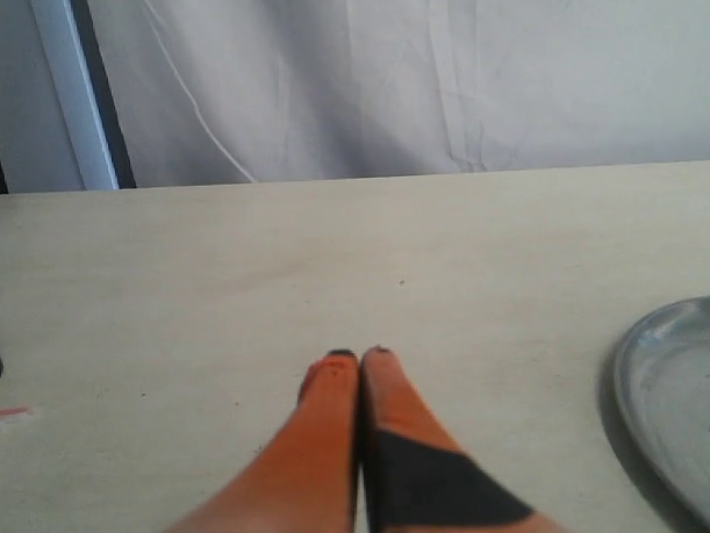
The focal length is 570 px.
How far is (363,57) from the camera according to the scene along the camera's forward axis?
648 mm

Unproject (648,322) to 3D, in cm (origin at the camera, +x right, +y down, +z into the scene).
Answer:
(20.4, 3.8, 40.5)

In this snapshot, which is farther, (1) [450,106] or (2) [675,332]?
(1) [450,106]

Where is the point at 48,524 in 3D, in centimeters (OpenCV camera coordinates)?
(-15.9, 13.3, 30.6)

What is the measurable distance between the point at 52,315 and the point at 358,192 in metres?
0.327

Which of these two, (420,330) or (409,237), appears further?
(409,237)

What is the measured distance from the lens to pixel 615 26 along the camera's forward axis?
638 millimetres

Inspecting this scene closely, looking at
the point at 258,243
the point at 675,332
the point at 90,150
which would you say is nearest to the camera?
the point at 675,332

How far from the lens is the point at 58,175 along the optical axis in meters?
0.891

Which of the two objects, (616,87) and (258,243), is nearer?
(258,243)

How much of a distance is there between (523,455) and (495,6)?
1.617 ft

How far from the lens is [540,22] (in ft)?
2.084

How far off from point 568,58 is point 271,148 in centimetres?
36.7

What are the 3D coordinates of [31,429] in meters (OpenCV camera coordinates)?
(-0.199, 0.100, 0.360)

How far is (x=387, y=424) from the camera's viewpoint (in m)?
0.087

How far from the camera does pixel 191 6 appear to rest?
0.609 meters

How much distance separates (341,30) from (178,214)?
271 mm

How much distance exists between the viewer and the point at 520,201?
0.611 metres

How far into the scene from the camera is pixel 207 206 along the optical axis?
619 mm

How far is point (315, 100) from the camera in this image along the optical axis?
0.674 m

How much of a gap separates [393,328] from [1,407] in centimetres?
26.7

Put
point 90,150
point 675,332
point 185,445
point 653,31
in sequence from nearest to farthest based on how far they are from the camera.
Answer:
1. point 185,445
2. point 675,332
3. point 653,31
4. point 90,150

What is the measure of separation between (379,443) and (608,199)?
60.0cm
